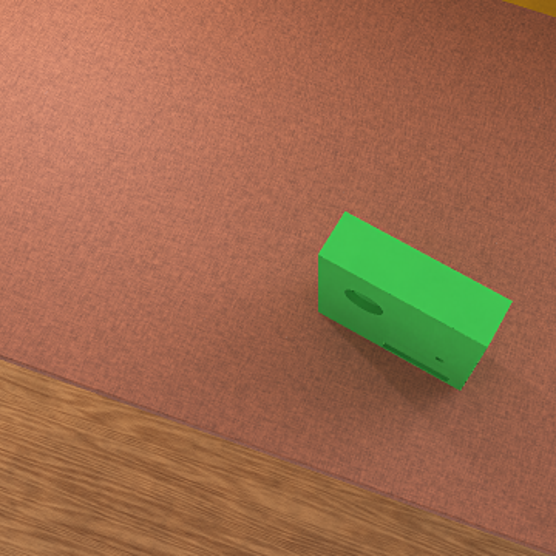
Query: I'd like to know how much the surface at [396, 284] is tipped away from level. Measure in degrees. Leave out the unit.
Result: 1
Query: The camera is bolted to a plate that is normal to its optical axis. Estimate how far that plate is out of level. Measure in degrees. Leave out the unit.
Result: 19
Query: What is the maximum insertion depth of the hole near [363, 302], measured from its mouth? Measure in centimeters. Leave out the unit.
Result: 1.1
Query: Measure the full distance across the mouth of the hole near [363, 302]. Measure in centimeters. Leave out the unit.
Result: 5.0
